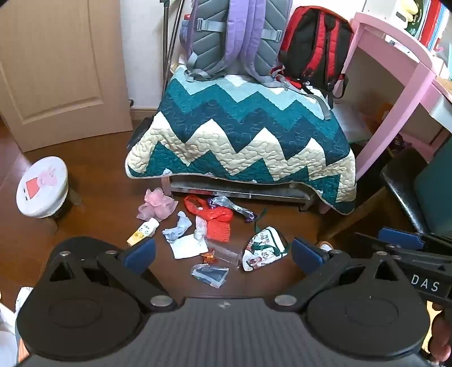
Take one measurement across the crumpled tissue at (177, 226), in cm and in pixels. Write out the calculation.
Actual size ≈ 11.6 cm
Edges: (166, 240), (186, 216)
Size in the image = √((186 − 166)² + (240 − 216)²) = 31 px
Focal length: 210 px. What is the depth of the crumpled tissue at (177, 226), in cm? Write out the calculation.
Distance from the camera = focal length × actual size ÷ size in the image = 210 × 11.6 ÷ 31 = 78.6 cm
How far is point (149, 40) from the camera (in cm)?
70.6
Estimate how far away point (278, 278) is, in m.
0.712
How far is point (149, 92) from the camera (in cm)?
94.2
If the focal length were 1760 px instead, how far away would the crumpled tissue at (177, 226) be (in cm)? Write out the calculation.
Distance from the camera = focal length × actual size ÷ size in the image = 1760 × 11.6 ÷ 31 = 658.6 cm
